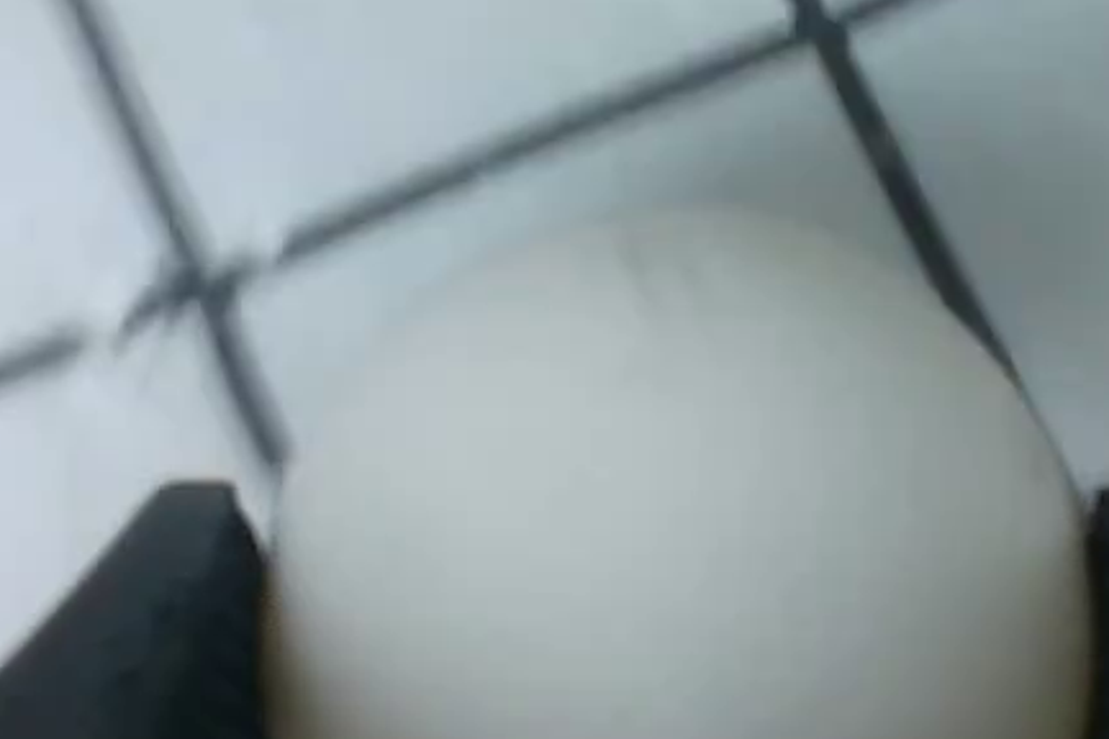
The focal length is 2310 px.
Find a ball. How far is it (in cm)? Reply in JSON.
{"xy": [684, 576], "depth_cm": 8.4}
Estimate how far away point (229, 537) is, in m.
0.108
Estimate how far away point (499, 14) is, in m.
0.148
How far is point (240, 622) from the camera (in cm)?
10.5
